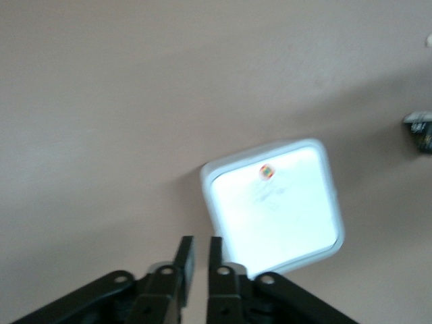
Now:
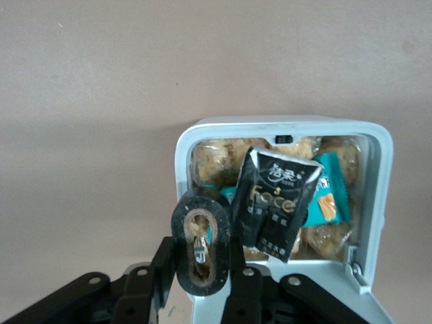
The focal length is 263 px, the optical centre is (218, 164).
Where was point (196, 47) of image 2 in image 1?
[186, 119]
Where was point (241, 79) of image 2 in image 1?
[222, 131]
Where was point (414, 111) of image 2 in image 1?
[336, 120]
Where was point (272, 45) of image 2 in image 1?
[235, 105]
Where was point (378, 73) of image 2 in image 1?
[306, 103]
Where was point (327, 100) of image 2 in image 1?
[281, 129]
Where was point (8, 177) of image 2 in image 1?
[68, 249]
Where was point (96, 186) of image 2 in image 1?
[138, 235]
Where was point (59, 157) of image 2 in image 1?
[105, 222]
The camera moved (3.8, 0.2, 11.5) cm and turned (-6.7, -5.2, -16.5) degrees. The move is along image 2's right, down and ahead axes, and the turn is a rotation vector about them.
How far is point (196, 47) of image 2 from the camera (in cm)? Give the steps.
In image 1: (186, 119)
Lens distortion: small
Without the rotation = (186, 119) rotated by (6.7, 5.2, 16.5) degrees = (228, 83)
Shift in y = 83 − 47 = 36 px
Pixels from centre = 83 − 164 = -81 px
Depth = (focal length × move down − pixels from centre × move ahead) ÷ shift = (263 × 0.2 − (-81) × 11.5) ÷ 36 = (52.6 − (-931.5)) ÷ 36 = 984.1 ÷ 36 = 27.3 cm
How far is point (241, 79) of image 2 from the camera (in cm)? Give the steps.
In image 1: (222, 131)
Lens distortion: small
Without the rotation = (222, 131) rotated by (6.7, 5.2, 16.5) degrees = (260, 105)
Shift in y = 105 − 79 = 26 px
Pixels from centre = 105 − 164 = -59 px
Depth = (focal length × move down − pixels from centre × move ahead) ÷ shift = (263 × 0.2 − (-59) × 11.5) ÷ 26 = (52.6 − (-678.5)) ÷ 26 = 731.1 ÷ 26 = 28.1 cm
